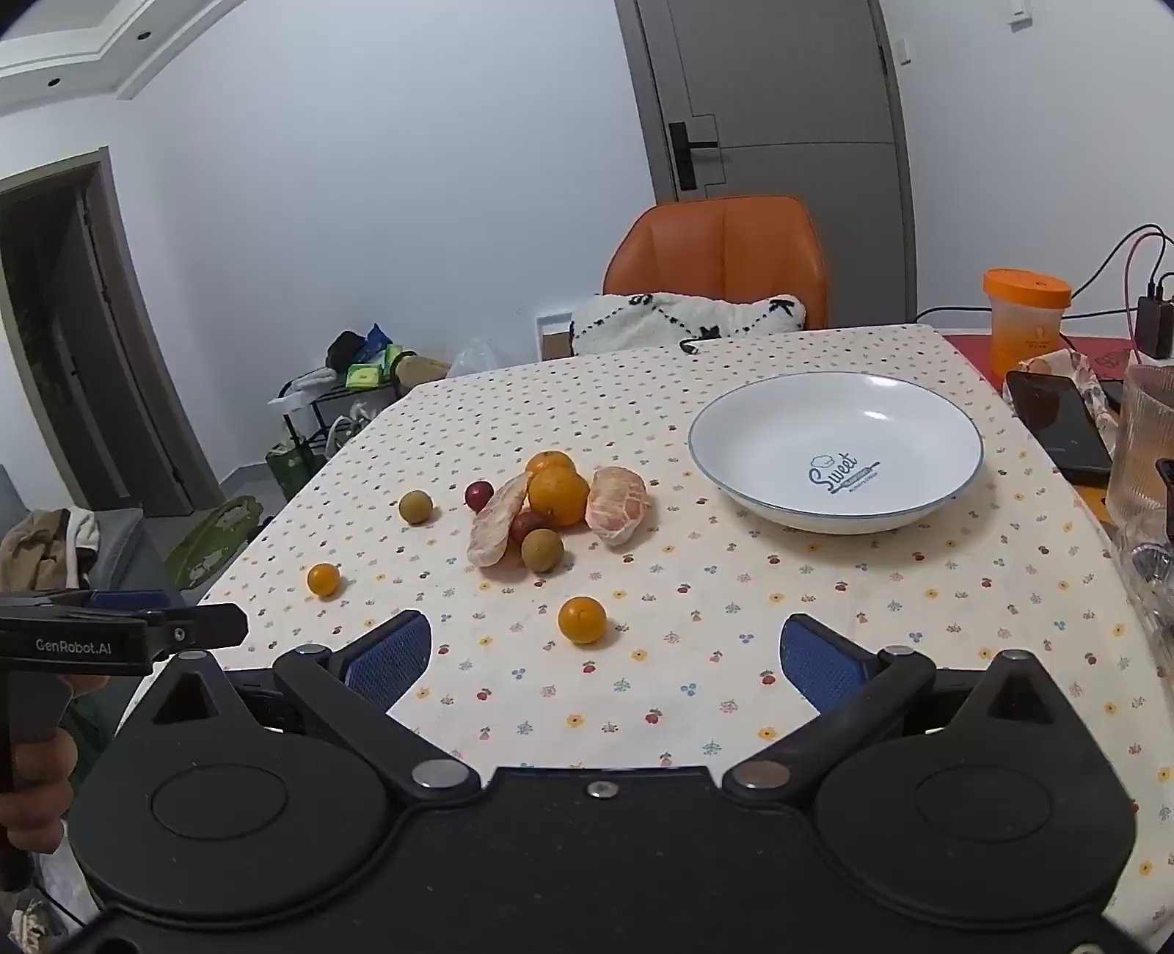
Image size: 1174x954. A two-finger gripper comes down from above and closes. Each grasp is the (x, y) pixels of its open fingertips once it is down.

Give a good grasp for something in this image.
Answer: [[293, 608], [364, 567]]

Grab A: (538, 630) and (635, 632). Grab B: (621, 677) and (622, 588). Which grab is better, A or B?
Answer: A

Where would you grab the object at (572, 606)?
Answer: [[577, 678], [594, 589]]

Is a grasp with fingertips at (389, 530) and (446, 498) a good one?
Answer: Yes

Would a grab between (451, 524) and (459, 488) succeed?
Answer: No

